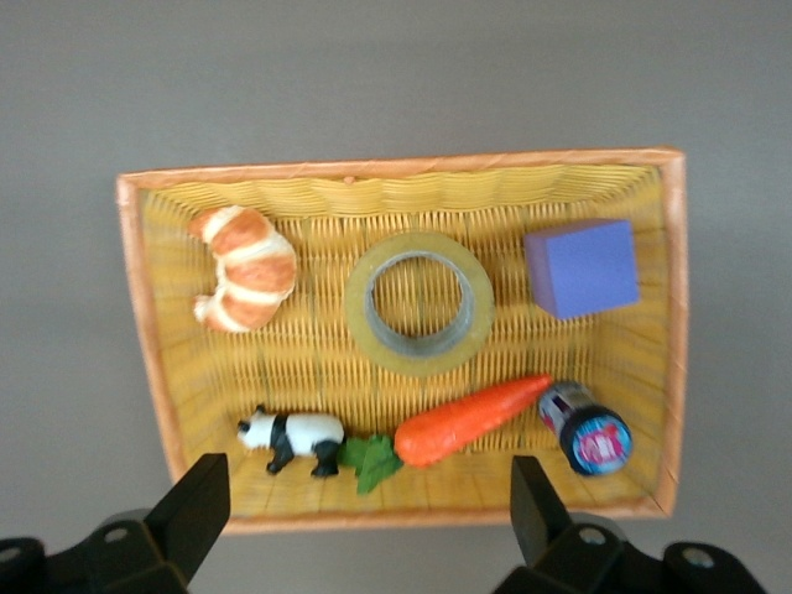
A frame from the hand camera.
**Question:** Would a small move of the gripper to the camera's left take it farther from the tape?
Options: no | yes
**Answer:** yes

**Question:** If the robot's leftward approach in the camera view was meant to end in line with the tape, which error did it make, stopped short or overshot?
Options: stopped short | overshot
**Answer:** overshot

